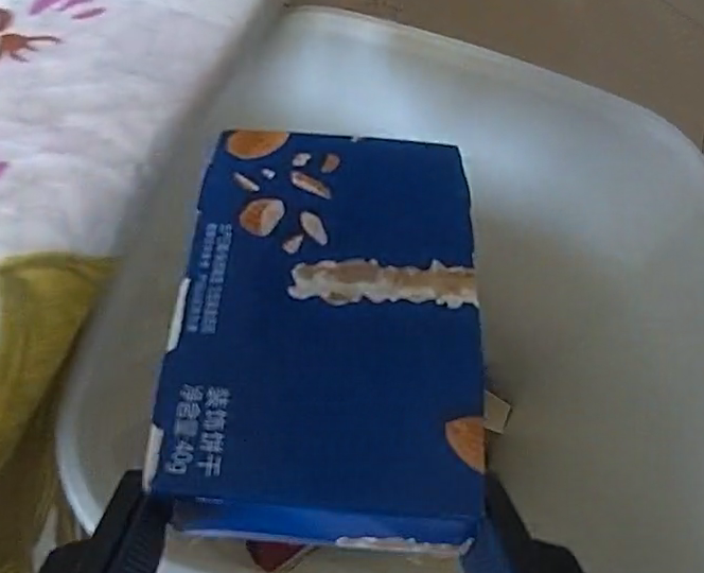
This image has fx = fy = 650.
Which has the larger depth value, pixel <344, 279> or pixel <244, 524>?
Pixel <344, 279>.

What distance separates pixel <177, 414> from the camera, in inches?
4.2 inches.

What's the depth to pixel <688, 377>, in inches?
9.3 inches.

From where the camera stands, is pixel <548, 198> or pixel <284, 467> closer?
Pixel <284, 467>.

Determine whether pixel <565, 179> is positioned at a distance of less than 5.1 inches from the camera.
No.

